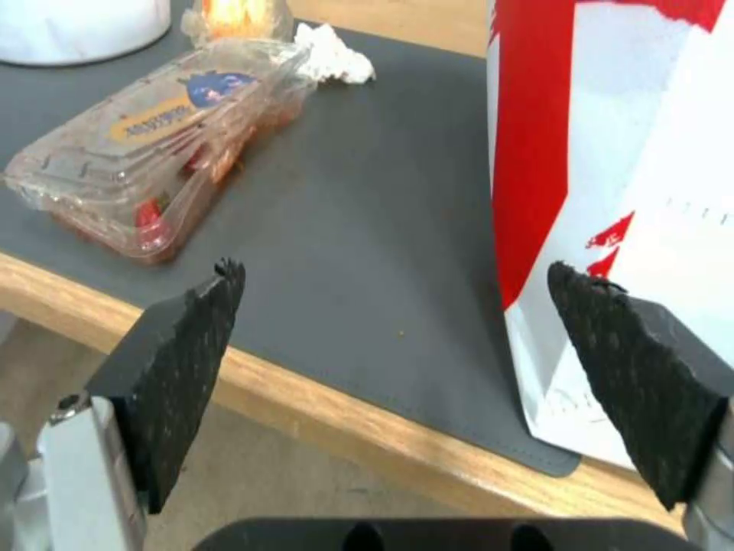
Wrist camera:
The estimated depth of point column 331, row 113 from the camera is 0.345 m.
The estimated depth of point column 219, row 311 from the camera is 0.103 m.
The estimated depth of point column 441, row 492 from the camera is 0.172 m.
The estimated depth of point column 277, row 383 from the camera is 0.182 m.
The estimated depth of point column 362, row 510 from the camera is 0.850 m.
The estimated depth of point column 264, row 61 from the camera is 0.313 m.
